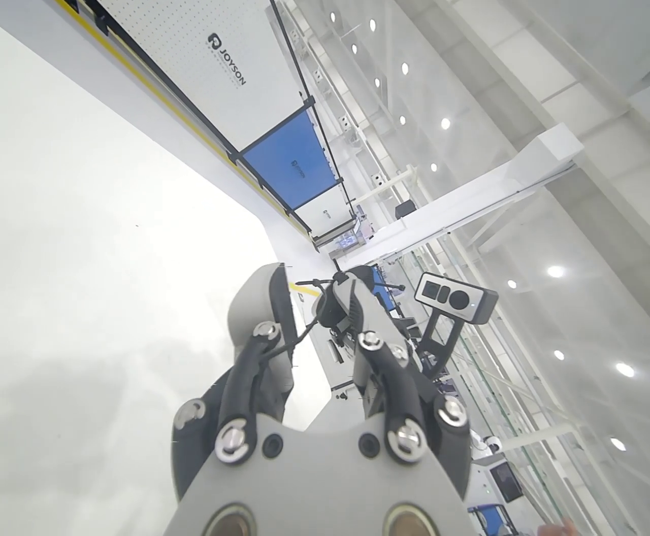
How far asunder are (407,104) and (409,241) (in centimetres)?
283.0

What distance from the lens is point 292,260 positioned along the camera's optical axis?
2.17 metres

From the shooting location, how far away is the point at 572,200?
266.6 centimetres

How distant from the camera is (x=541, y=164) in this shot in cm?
244.7

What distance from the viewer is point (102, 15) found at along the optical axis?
1.09 m

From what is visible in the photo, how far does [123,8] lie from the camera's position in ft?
3.61

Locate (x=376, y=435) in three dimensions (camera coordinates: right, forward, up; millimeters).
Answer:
(16, 62, -44)

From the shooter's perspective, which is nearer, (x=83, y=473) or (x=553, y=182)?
(x=83, y=473)

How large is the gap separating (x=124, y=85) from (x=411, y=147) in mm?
4616

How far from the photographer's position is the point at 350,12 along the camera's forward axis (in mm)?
4228

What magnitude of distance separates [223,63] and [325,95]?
3963 mm

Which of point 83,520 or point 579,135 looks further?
point 579,135

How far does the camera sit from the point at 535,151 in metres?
2.46

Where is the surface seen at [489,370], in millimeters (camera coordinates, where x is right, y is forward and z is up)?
(3160, 4197, -1764)

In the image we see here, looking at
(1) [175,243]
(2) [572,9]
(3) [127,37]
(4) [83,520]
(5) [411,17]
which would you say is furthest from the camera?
(5) [411,17]

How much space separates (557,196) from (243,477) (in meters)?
4.15

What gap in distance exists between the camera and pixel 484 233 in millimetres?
3869
